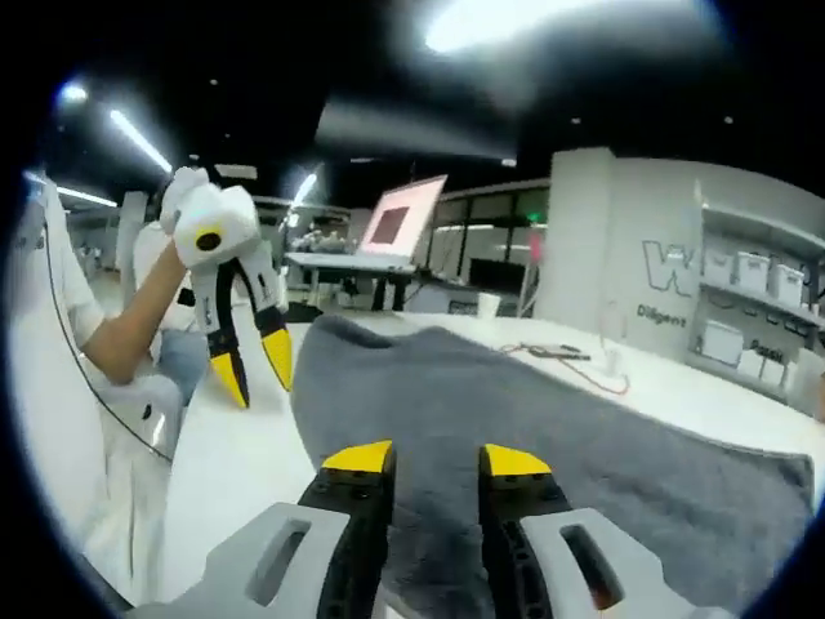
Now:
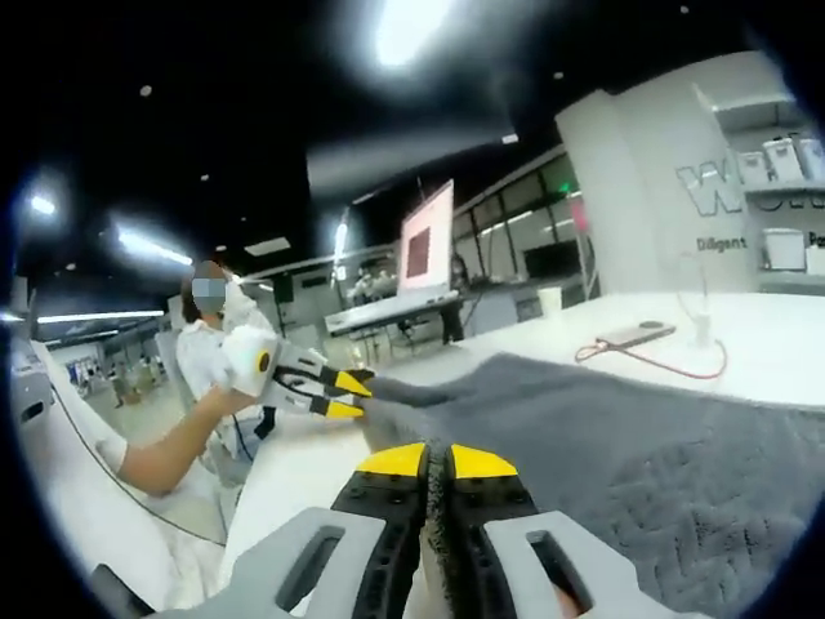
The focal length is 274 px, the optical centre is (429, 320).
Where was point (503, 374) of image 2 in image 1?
[442, 342]
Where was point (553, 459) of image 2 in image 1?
[477, 402]
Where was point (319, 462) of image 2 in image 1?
hidden
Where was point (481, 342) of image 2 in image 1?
[419, 317]
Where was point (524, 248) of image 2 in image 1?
[473, 256]
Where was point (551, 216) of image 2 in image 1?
[510, 236]
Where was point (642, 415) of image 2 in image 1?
[549, 396]
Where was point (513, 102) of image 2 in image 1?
[524, 130]
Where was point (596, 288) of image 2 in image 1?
[529, 312]
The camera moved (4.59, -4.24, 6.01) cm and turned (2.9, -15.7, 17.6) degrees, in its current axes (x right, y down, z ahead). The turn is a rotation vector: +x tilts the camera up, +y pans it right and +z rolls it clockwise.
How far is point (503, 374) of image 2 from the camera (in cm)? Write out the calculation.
Same point in image 1: (442, 342)
Lens distortion: small
Corrected for the turn = (442, 342) rotated by (-2.9, 15.7, -17.6) degrees = (528, 340)
Parallax in y = 340 - 374 = -34 px
Pixels from centre = 340 - 320 = 20 px
Depth = (focal length * move down - pixels from centre * move ahead) / parallax = (274 * (-4.24) - 20 * 6.01) / (-34) = (-1161.76 - 120.2) / (-34) = -1281.96 / (-34) = 37.7 cm
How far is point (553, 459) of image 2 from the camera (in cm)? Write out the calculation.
Same point in image 1: (477, 402)
Lens distortion: too large to triangulate
Estimated depth ~ 18.0 cm
